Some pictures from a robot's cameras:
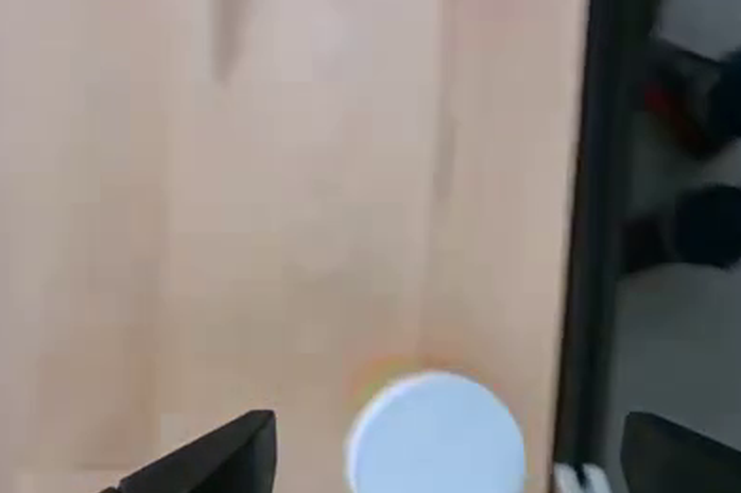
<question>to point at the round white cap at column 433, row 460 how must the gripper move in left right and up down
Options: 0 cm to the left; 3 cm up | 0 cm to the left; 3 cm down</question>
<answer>0 cm to the left; 3 cm down</answer>
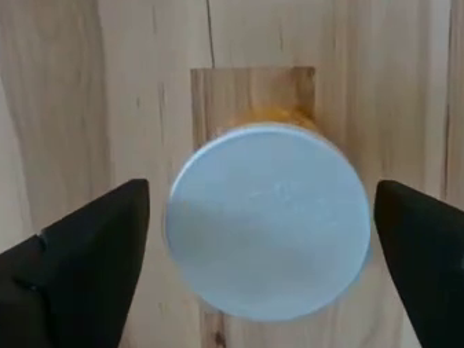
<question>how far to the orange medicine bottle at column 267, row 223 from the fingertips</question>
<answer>1 cm</answer>
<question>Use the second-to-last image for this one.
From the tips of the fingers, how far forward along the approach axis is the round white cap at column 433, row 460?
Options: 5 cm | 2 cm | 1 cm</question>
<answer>5 cm</answer>
